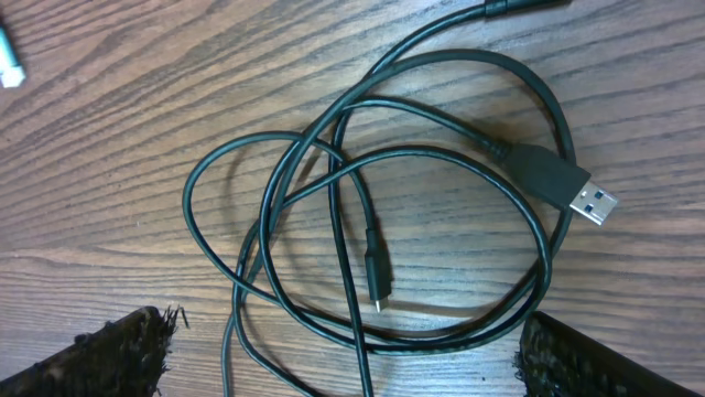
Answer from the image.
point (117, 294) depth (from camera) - 25.1 centimeters
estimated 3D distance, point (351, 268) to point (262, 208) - 5.5 centimeters
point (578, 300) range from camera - 15.6 centimeters
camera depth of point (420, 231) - 16.9 centimeters
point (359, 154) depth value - 16.7 centimeters
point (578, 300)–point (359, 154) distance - 11.7 centimeters
